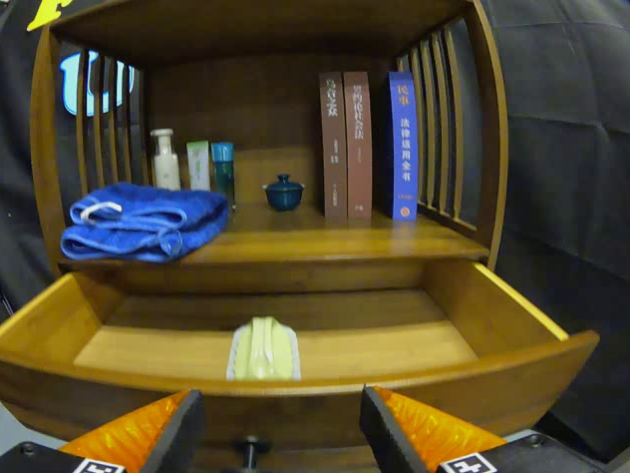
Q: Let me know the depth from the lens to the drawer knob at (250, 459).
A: 160 mm.
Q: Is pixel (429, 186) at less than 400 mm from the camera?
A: No.
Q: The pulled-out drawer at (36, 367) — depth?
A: 144 mm.
